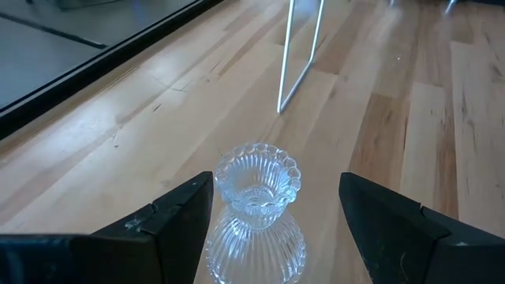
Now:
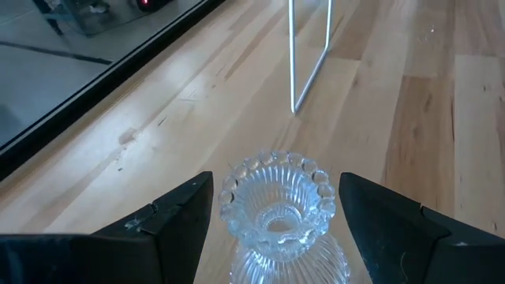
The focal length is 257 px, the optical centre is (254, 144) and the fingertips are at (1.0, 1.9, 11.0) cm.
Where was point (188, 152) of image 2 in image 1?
[181, 137]
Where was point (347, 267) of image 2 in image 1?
[304, 250]
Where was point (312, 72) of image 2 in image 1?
[297, 80]
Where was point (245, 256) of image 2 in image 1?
[224, 224]
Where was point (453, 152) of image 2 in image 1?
[402, 160]
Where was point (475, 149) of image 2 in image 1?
[418, 159]
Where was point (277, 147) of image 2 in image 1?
[262, 141]
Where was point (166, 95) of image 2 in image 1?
[161, 84]
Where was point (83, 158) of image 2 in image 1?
[79, 132]
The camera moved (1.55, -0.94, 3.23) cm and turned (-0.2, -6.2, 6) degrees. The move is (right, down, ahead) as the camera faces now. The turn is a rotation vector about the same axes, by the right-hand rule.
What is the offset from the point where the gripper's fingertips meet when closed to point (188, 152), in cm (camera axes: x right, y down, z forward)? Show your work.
Same point in image 1: (181, 137)
Lens distortion: small
Corrected for the turn = (181, 137) rotated by (0.2, 6.2, -6) degrees = (210, 142)
Parallax in x = 210 - 188 = 22 px
Pixels from centre = 210 - 254 = -44 px
Depth = (focal length · move right - pixels from centre · move ahead) / parallax = (257 · 1.55 - (-44) · 3.23) / 22 = (398.35 - (-142.12)) / 22 = 540.47 / 22 = 24.6 cm
Right of the camera = (x - centre x) · depth / focal length = (188 - 254) · 24.6 / 257 = -6.3 cm
Down from the camera = (y - centre y) · depth / focal length = (152 - 144) · 24.6 / 257 = 0.8 cm
Offset = (right, down, depth) - fingertips = (-6.3, 0.8, 24.6) - (1.0, 1.9, 11.0) = (-7.3, -1.1, 13.6) cm
Between the fingers? no
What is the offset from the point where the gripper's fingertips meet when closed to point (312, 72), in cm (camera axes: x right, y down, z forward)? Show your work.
Same point in image 1: (297, 80)
Lens distortion: small
Corrected for the turn = (297, 80) rotated by (0.2, 6.2, -6) degrees = (319, 72)
Parallax in x = 319 - 312 = 7 px, too small to triangulate
Estimated depth ≈ 28.7 cm
Right of the camera = (x - centre x) · depth / focal length = (312 - 254) · 28.7 / 257 = 6.5 cm
Down from the camera = (y - centre y) · depth / focal length = (72 - 144) · 28.7 / 257 = -8.0 cm
Offset = (right, down, depth) - fingertips = (6.5, -8.0, 28.7) - (1.0, 1.9, 11.0) = (5.5, -9.9, 17.7) cm
Between the fingers? no
